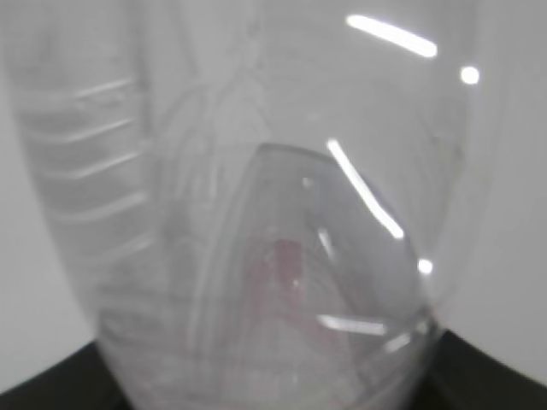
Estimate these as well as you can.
Could you check if the point at column 34, row 330 is closer to the camera than 0.7 metres? yes
Distance from the point at column 34, row 330 to the point at column 517, row 325? 0.38 metres
how far apart the point at column 20, row 365 and the point at column 521, row 190 0.41 metres
Quick one: depth of the point at column 5, row 350? 0.32 metres
I'd like the distance from the camera to the point at column 505, row 231. 0.32 metres
Has the point at column 25, row 317 got more than 0.44 metres of space between it and the camera? no
How far does the camera sit from the point at column 20, row 365? 0.34 metres
Tell me how far into the scene the point at column 517, row 325 sits, measured from the camera. 0.32 metres
